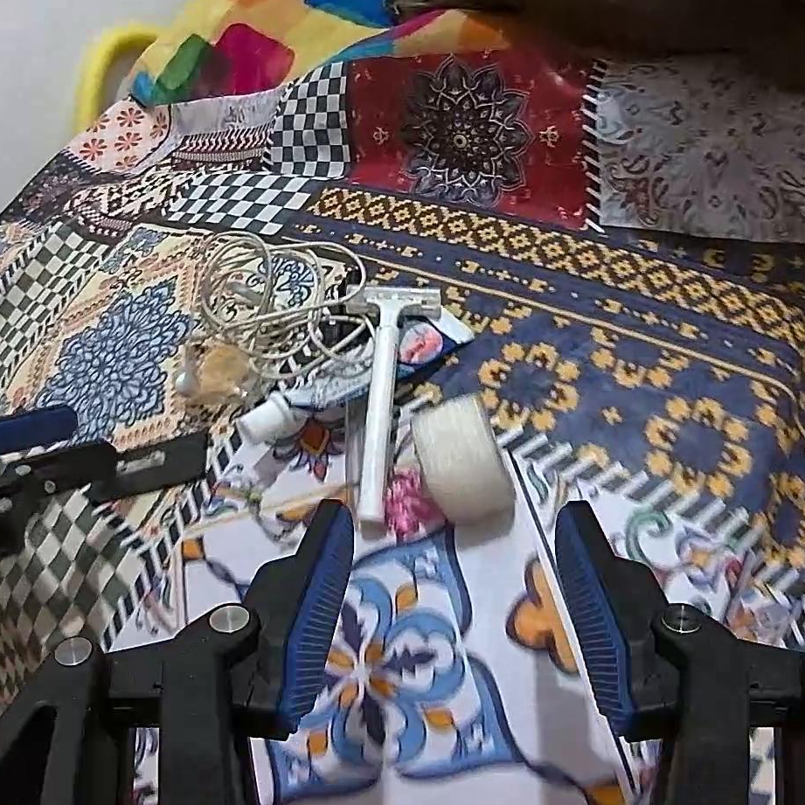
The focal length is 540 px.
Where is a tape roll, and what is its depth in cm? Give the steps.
Position in the image: (466, 477)
Edge pixels: (439, 406), (482, 518)
Span in the image = √((482 - 439)² + (518 - 406)²) = 120 px
Real span ≈ 3.9 cm
Distance from the camera = focal length × real span / span in the image = 540 × 3.9 / 120 = 17.6 cm
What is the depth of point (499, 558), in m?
0.178
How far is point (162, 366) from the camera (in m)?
0.266
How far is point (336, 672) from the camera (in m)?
0.164
